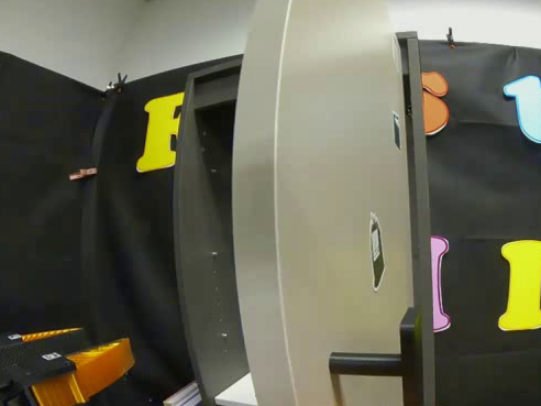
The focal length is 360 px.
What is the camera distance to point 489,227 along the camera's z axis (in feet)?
0.71

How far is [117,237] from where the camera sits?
367mm

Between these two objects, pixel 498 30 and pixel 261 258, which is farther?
pixel 498 30

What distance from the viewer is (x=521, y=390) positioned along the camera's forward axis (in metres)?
0.19

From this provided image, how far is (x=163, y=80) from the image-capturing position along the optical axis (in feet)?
1.23

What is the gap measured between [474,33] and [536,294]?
27.4cm

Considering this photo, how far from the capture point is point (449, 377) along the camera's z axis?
214mm

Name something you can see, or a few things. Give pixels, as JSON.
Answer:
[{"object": "door handle", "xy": [411, 374]}]

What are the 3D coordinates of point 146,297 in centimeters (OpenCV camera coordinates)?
(-13.9, 10.4, 35.1)

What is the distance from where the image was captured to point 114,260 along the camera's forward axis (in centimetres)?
36.5

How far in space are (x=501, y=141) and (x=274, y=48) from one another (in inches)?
9.40

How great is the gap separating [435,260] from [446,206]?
0.05m

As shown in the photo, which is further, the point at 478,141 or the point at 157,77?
the point at 157,77

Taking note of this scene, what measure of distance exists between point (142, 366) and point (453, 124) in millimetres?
415

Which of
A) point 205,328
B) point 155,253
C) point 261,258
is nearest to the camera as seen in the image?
point 261,258

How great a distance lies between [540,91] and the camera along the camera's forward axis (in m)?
0.21

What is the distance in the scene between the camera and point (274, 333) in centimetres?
4.6

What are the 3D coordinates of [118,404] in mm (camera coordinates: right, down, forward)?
(-222, 260, 353)
